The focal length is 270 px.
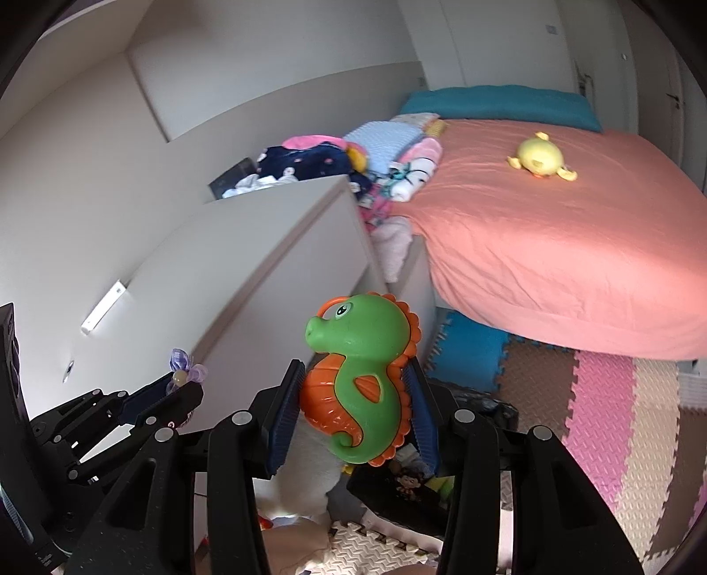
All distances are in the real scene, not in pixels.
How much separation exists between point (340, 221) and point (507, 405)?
0.556 m

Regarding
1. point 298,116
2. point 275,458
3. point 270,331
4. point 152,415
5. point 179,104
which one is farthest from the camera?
point 298,116

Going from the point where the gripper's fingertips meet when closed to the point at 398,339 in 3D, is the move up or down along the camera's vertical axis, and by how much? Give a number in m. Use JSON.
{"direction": "up", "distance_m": 0.020}

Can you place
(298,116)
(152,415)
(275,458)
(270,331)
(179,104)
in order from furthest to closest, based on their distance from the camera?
1. (298,116)
2. (179,104)
3. (270,331)
4. (152,415)
5. (275,458)

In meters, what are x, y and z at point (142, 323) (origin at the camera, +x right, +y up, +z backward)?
(-0.313, -0.038, -0.313)

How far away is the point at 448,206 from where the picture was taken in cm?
73.8

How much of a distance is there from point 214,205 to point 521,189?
0.910m

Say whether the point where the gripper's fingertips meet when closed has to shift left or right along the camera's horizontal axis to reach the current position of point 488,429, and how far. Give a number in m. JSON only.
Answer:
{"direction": "right", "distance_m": 0.038}

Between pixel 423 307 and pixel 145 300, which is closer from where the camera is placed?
pixel 145 300

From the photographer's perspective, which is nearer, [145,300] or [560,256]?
[145,300]

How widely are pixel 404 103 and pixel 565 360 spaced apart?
1.885 metres

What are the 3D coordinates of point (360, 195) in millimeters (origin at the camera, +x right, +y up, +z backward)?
(18, 275, -693)

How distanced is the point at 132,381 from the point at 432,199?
855 millimetres

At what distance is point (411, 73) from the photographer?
1659 millimetres

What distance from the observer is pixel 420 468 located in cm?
64.4

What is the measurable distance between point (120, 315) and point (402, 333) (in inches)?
21.31

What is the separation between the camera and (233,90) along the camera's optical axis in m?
0.619

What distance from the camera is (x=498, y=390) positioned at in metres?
0.778

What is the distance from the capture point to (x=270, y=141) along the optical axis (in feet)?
2.636

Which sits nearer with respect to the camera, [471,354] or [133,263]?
[133,263]

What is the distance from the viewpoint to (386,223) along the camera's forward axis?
74.6 centimetres

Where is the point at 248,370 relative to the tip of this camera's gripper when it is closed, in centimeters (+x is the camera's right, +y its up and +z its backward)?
(-12.5, -5.0, -16.9)

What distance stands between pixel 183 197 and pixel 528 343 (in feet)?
4.005

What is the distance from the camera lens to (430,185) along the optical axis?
0.846 m

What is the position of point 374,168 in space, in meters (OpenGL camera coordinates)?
(0.067, 0.412, -0.791)

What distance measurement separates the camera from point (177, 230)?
0.589 meters

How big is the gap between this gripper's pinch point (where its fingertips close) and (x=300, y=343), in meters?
0.258
